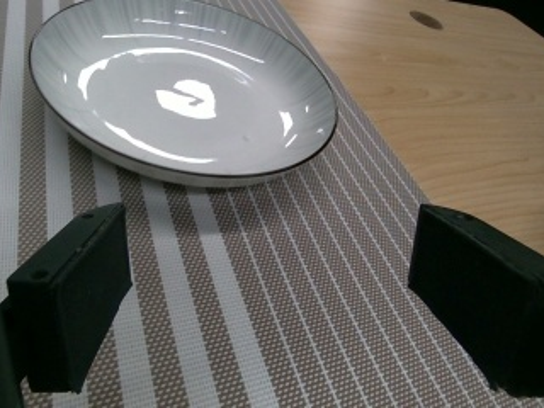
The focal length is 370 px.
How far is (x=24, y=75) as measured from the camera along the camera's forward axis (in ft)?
0.688

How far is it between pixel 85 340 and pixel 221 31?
10.14 inches

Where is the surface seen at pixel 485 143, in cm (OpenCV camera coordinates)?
(18.4, -5.2, 33.8)

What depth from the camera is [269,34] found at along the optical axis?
273 millimetres

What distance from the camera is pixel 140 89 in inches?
9.19

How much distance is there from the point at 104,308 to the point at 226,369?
0.083 metres

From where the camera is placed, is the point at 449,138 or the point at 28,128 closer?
the point at 28,128

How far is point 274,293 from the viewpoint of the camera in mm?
174

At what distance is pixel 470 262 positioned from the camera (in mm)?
79

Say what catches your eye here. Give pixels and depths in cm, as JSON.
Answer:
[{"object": "striped grey placemat", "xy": [235, 298], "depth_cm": 16.6}]

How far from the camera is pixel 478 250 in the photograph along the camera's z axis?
77 mm

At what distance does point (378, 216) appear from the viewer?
9.11 inches

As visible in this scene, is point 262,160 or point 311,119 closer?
point 262,160

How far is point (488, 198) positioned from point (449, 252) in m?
0.233

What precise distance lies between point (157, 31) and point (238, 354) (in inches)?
8.86

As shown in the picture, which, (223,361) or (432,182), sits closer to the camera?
(223,361)

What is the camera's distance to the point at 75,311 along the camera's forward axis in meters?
0.065

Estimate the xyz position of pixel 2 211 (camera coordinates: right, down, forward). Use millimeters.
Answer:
(-120, 3, 153)
